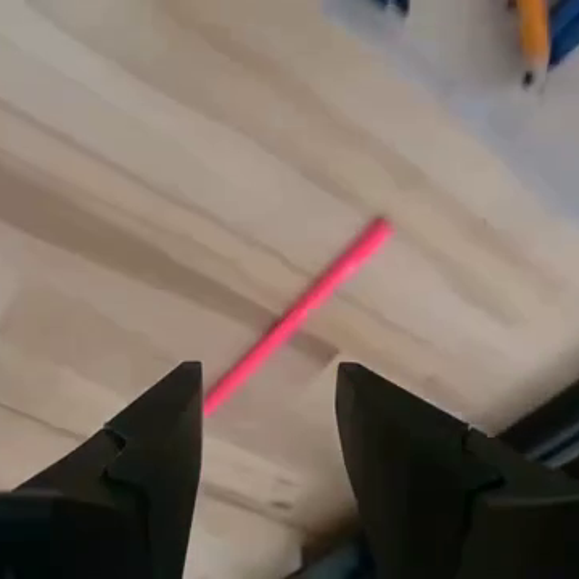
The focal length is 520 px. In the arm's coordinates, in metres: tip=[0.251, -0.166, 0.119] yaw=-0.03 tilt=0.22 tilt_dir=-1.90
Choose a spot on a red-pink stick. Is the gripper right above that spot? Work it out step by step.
Red-pink stick: pixel (296, 316)
Where the gripper would land: (272, 175)
Gap right in the picture ≈ 0.015 m
Gap up in the picture ≈ -0.070 m
Picture right, in the arm's axes = (cos(yaw), sin(yaw)) = (cos(-0.03), sin(-0.03)) = (1.000, -0.030)
Picture up, in the arm's axes = (-sin(yaw), cos(yaw)) = (0.030, 1.000)
Move = gap right * picture right + gap up * picture up = 0.015 * (1.000, -0.030) + (-0.070) * (0.030, 1.000) = (0.013, -0.070) m
Target = tip + move = (0.251, -0.166) + (0.013, -0.070) = (0.264, -0.236) m
Distance to move = sqrt(0.013^2 + (-0.070)^2) = 0.071 m
Lined up (within 0.02 m)? 0.071 >= 0.02, so no
